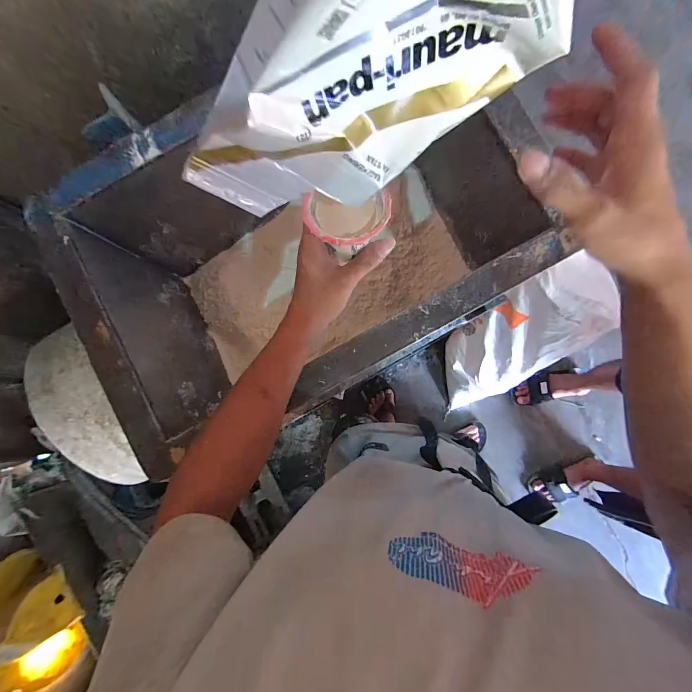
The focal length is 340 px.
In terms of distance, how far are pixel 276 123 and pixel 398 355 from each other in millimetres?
815

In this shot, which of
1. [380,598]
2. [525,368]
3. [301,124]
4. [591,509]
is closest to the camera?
[301,124]

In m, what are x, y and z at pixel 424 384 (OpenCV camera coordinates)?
(0.306, 0.147, 1.327)

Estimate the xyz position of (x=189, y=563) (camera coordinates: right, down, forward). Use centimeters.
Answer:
(-11.7, 16.3, 25.6)

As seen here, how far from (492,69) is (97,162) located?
0.470m

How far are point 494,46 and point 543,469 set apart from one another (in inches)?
55.51

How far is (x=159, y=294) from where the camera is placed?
1.790ft

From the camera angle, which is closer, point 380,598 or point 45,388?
point 380,598

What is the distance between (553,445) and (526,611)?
1257mm

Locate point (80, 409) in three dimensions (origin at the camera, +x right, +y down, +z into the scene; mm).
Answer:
(-461, 110, 594)

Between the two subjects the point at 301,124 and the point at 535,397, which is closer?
the point at 301,124

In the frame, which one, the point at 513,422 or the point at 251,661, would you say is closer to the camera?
the point at 251,661

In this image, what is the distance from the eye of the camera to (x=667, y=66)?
58.24 inches

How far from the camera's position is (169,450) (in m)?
0.389

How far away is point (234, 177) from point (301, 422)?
120.9cm

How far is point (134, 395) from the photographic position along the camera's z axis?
1.284ft

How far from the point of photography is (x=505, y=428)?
4.310 feet

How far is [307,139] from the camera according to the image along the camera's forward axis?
0.166 metres

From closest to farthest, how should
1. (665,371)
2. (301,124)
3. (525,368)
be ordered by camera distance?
1. (301,124)
2. (665,371)
3. (525,368)

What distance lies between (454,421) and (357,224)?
3.922ft

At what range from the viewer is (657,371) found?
0.255m

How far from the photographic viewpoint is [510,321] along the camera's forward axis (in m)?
0.861

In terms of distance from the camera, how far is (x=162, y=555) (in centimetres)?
26.7
